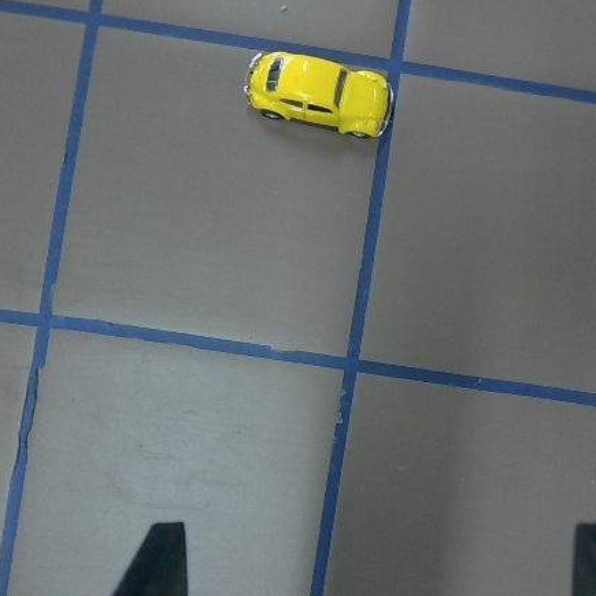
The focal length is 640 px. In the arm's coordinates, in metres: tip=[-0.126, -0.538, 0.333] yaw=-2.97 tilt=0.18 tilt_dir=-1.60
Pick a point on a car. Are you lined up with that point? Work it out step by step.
Car: at (292, 88)
Spot straight below the gripper: (330, 412)
Gap right in the image ≈ -0.024 m
Gap up in the image ≈ 0.240 m
Image right, in the arm's axes = (cos(yaw), sin(yaw)) = (cos(-2.97), sin(-2.97)) = (-0.985, -0.171)
Image up, in the arm's axes = (-sin(yaw), cos(yaw)) = (0.171, -0.985)
Move = gap right × image right + gap up × image up = -0.024 × (-0.985, -0.171) + 0.240 × (0.171, -0.985) = (0.065, -0.232) m
Goal = tip + move = (-0.126, -0.538) + (0.065, -0.232) = (-0.061, -0.770) m
Distance to move = √(0.065² + (-0.232)²) = 0.241 m
Lined up (within 0.02 m)? 0.241 ≥ 0.02, so no
